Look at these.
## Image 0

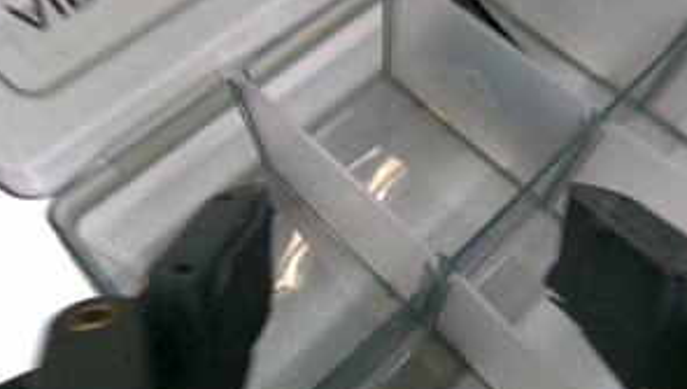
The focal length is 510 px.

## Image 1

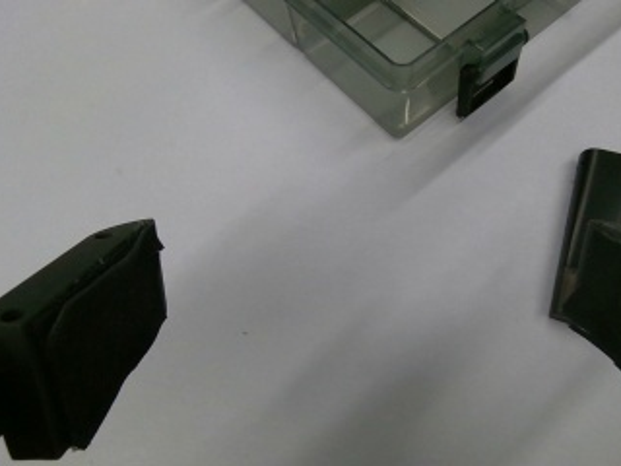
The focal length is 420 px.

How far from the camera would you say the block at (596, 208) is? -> approximately 0.131 metres
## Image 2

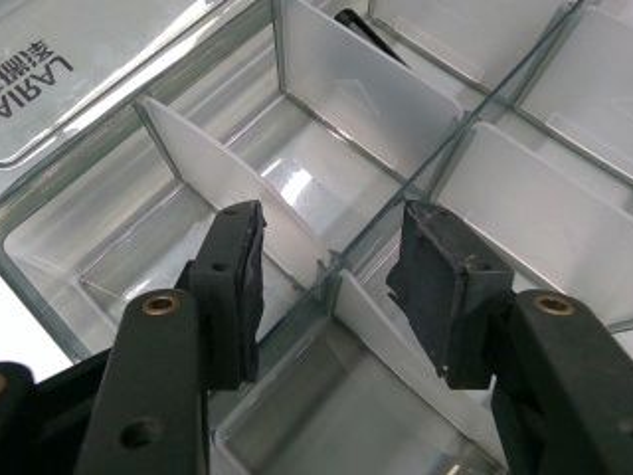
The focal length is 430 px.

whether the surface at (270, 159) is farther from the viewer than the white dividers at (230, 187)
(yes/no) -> yes
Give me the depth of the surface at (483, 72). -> approximately 0.151 metres
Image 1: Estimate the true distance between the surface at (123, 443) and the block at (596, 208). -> approximately 0.171 metres
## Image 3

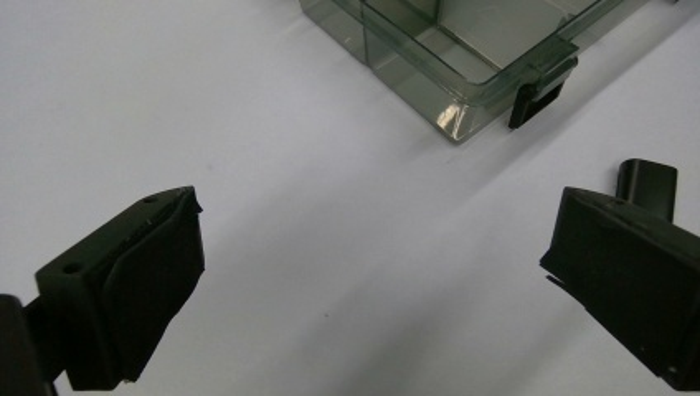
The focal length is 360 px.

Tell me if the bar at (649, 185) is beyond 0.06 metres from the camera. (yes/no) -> yes
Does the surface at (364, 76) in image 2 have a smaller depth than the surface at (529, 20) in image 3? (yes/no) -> yes
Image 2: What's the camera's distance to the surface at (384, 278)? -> approximately 0.130 metres
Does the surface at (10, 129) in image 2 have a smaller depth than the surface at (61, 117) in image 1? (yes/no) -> yes
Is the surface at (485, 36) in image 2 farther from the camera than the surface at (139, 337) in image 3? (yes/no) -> yes
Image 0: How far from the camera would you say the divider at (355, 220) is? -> approximately 0.118 metres
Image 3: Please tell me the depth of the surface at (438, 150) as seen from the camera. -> approximately 0.162 metres
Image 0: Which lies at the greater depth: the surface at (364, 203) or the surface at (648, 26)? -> the surface at (648, 26)
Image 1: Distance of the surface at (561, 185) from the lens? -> approximately 0.145 metres
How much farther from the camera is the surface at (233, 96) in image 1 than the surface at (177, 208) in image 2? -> 0.047 metres
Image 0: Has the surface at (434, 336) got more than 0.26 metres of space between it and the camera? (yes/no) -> no
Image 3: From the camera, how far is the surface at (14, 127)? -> approximately 0.196 metres
